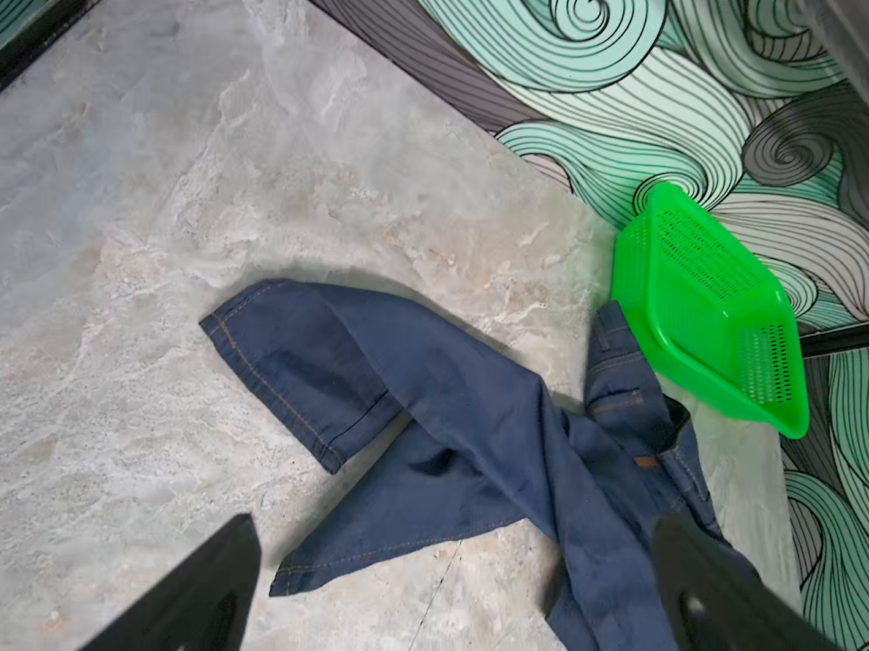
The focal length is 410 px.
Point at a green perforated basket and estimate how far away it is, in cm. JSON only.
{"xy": [703, 302], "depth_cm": 75.2}
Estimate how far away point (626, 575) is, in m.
0.41
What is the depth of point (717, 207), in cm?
64.9
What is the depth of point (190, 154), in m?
0.37
